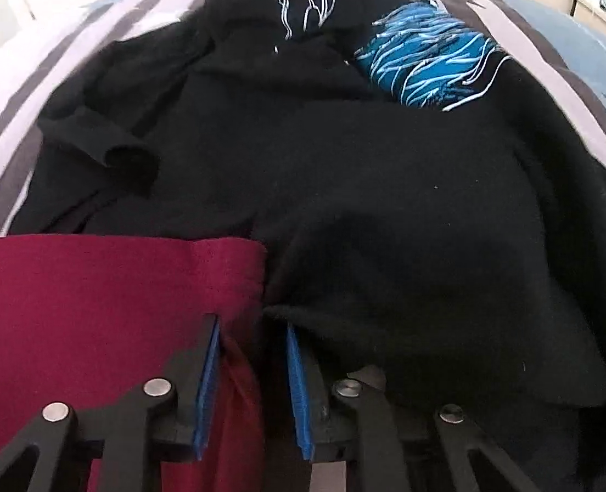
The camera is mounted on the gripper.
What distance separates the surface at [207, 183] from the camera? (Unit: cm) 15.2 centimeters.
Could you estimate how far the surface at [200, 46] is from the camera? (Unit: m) 0.207 meters.
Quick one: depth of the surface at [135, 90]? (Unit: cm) 17.5 centimeters.
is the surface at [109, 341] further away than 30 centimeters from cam No.
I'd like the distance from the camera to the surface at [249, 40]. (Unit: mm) 204 millimeters.
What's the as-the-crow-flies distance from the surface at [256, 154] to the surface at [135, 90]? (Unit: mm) 100 millimeters.
